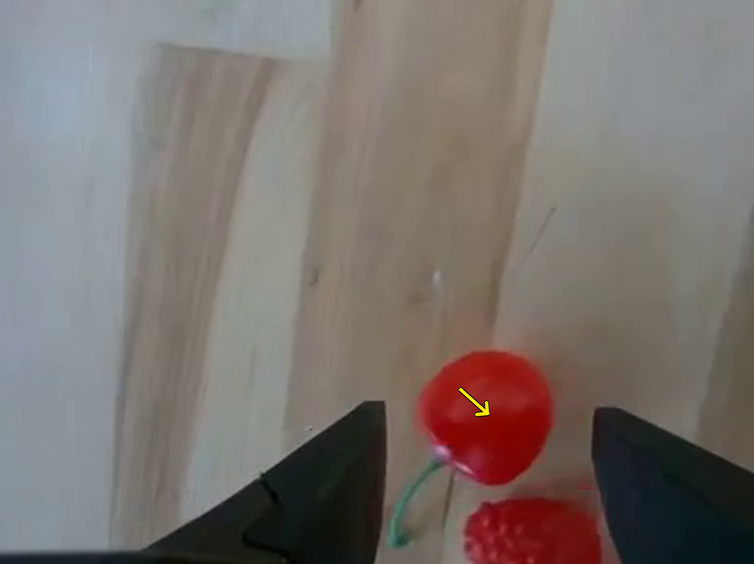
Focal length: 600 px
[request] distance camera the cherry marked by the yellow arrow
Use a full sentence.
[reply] Seen from the camera, the cherry marked by the yellow arrow lies at a depth of 11.2 centimetres.
